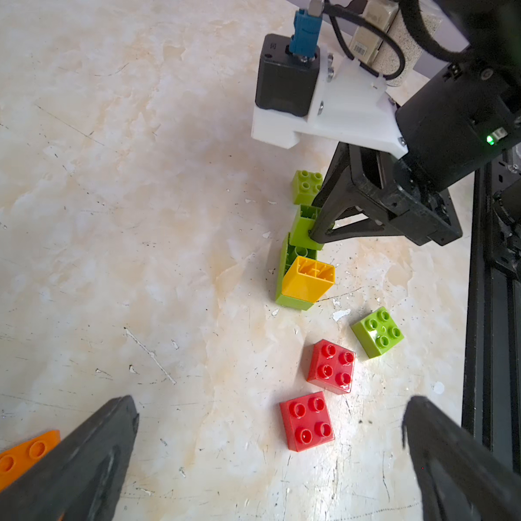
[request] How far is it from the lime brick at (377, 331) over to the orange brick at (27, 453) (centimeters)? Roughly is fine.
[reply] 27 cm
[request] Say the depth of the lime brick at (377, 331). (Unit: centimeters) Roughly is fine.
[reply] 26 cm
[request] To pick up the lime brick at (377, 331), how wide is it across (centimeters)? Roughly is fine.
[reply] 4 cm
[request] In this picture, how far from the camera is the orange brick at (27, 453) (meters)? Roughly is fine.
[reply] 0.18 m
